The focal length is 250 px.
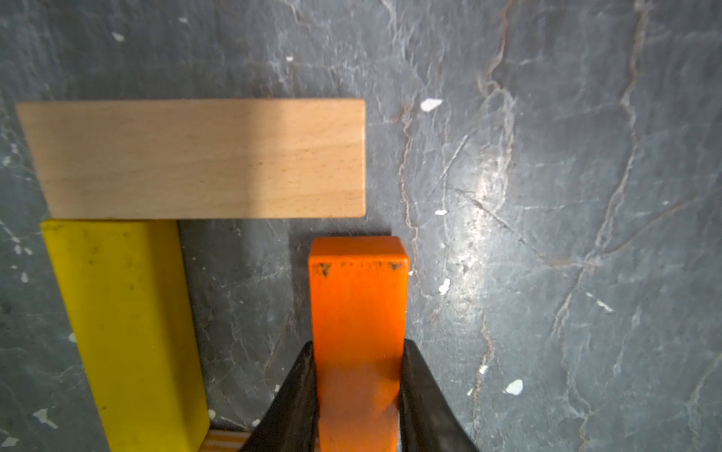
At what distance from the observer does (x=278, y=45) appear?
7.2 centimetres

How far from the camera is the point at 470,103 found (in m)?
0.08

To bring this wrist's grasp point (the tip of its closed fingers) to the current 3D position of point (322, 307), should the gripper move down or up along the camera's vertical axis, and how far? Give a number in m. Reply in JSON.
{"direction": "up", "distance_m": 0.025}

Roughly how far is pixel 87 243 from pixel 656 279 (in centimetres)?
18.8

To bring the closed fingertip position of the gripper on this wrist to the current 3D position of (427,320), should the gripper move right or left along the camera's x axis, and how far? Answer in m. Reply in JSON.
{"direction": "right", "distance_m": 0.026}

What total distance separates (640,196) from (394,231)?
8.2cm

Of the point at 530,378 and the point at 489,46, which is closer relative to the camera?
the point at 489,46

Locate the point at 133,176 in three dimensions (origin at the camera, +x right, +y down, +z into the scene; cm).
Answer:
(-6.1, -1.0, 6.7)

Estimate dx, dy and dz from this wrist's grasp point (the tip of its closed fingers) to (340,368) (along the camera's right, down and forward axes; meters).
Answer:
(-0.006, -0.005, -0.015)

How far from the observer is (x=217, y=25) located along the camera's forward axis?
71mm

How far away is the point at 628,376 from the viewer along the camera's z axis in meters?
0.10

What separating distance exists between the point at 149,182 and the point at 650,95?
147 millimetres

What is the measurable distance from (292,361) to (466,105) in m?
0.11

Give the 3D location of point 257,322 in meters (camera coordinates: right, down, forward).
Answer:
(-0.039, 0.038, 0.096)

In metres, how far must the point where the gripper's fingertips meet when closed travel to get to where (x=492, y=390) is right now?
0.06

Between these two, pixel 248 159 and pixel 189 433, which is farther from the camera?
pixel 189 433

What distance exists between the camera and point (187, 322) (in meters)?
0.09

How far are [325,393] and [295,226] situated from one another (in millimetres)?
52

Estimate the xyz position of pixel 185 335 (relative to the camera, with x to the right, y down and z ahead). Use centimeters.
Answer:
(-6.3, 4.0, 9.1)

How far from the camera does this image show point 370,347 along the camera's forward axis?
78 mm

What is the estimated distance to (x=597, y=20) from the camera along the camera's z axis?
71 millimetres

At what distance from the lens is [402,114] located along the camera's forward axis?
7.7 centimetres

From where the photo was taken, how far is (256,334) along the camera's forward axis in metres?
0.10

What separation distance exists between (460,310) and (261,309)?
2.95 inches
